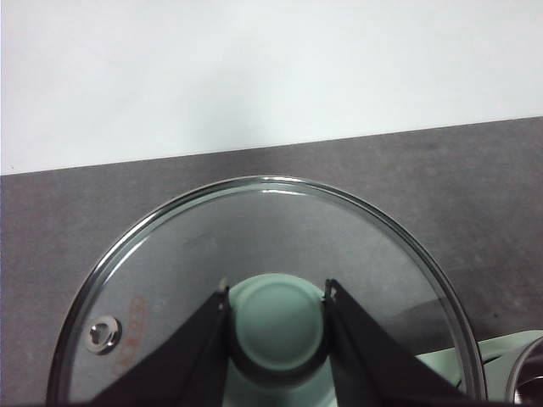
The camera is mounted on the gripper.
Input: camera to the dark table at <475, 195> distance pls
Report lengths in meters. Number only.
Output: 0.532
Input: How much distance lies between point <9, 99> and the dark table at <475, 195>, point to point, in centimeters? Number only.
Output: 57.5
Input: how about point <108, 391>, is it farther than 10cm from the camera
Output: no
